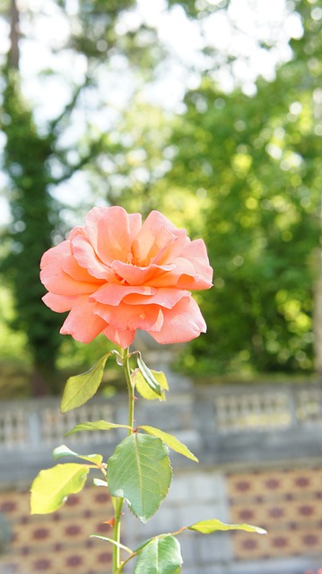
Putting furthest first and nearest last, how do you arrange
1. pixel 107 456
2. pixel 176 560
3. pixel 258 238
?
1. pixel 258 238
2. pixel 107 456
3. pixel 176 560

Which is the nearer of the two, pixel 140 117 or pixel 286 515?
pixel 286 515

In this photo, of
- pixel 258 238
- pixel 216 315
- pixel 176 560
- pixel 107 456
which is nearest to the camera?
pixel 176 560

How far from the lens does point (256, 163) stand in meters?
12.7

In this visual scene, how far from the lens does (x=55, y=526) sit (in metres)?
9.80

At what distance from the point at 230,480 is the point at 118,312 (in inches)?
368

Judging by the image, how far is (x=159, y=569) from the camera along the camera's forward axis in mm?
1108

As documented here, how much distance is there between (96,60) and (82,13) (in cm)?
108

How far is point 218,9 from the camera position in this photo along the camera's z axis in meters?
12.8

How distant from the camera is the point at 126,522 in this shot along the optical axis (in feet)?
32.1

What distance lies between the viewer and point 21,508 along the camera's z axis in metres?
9.77

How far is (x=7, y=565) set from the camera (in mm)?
9664

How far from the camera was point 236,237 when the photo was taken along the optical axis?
13.9 meters

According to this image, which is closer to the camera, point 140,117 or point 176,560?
point 176,560

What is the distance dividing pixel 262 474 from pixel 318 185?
493 centimetres

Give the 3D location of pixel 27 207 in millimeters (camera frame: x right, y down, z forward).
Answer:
(-2631, -1563, 15672)

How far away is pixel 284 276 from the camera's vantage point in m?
14.0

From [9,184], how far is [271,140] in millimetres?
5749

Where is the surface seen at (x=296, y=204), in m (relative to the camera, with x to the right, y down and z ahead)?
(2.20, -1.35, 12.93)

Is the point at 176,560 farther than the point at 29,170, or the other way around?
the point at 29,170

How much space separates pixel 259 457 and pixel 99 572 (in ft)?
8.02

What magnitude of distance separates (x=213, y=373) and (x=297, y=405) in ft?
26.4

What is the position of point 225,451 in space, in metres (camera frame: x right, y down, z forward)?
(0.81, 2.07, 9.99)
